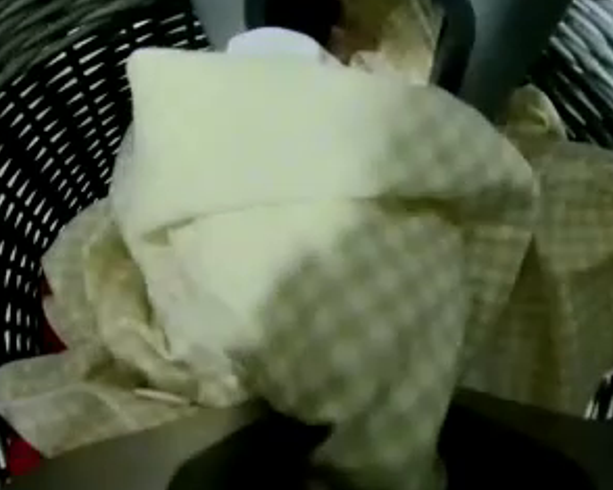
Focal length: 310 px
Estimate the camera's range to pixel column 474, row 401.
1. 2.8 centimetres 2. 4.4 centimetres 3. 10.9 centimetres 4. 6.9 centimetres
4. 6.9 centimetres

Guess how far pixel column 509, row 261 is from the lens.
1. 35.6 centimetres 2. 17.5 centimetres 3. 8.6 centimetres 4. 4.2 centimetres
3. 8.6 centimetres

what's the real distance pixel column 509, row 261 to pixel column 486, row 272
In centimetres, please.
0.9 centimetres

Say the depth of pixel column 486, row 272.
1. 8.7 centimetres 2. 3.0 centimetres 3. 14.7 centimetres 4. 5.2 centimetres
1. 8.7 centimetres

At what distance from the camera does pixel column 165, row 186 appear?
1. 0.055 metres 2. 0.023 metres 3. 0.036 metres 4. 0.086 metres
4. 0.086 metres

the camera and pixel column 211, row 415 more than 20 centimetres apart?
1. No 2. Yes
1. No

